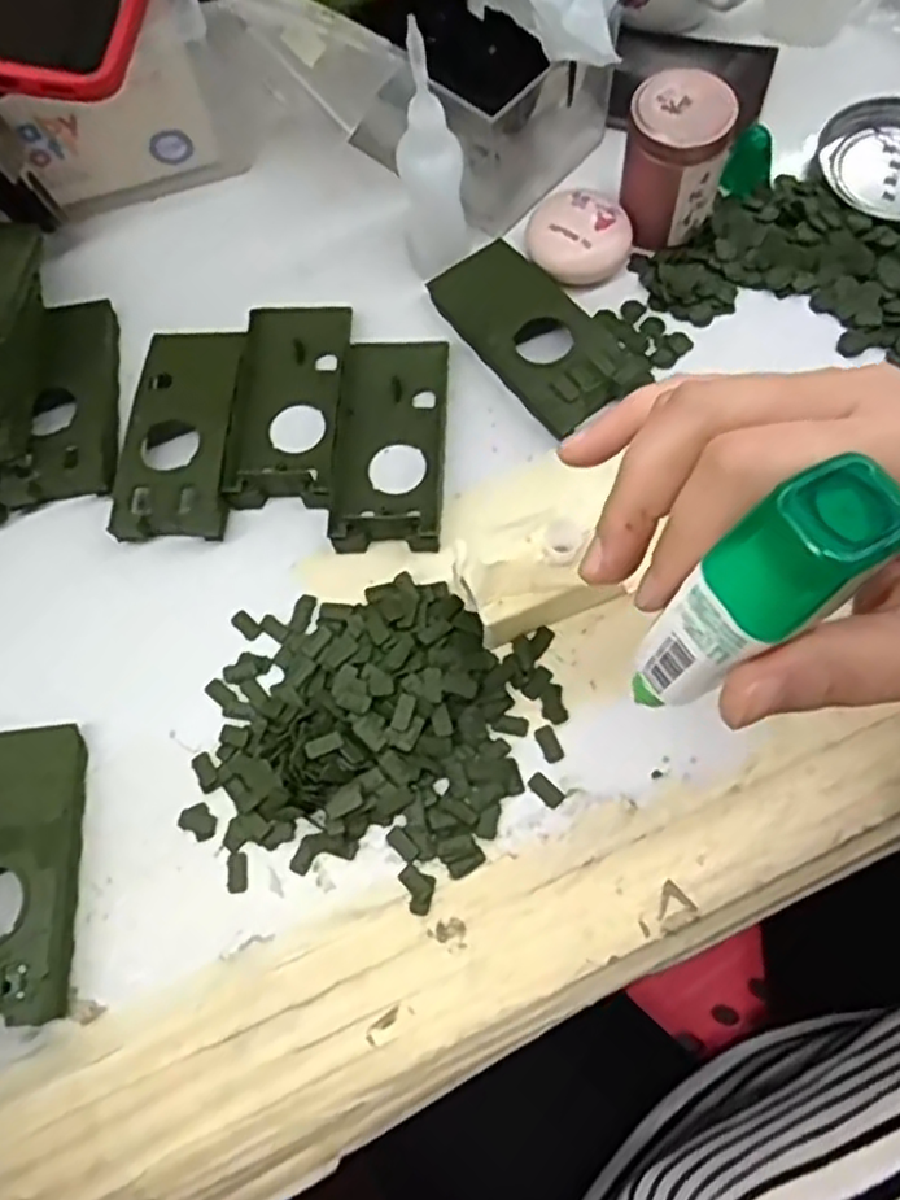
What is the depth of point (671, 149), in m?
0.369
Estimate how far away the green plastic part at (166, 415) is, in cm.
38.0
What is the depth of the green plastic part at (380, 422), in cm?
37.7
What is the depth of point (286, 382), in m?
0.380
